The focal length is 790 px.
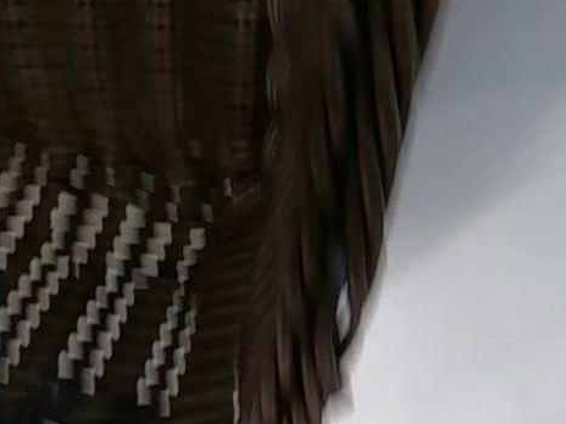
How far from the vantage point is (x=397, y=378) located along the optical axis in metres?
0.335

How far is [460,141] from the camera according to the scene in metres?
0.277

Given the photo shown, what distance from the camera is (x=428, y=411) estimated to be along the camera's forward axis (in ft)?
1.110

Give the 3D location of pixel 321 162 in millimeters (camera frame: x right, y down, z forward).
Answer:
(9, -11, 187)

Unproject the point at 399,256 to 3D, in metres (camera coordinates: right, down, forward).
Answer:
(0.044, 0.018, 0.305)

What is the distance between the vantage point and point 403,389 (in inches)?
13.28

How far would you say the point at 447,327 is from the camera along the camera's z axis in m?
0.318

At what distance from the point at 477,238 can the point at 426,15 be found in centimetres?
13.8

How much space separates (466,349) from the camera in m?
0.321

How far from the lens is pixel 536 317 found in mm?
308

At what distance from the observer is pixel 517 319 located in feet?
1.018

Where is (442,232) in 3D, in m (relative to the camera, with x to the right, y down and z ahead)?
(0.058, 0.008, 0.296)

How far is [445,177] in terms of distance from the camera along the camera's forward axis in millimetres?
285
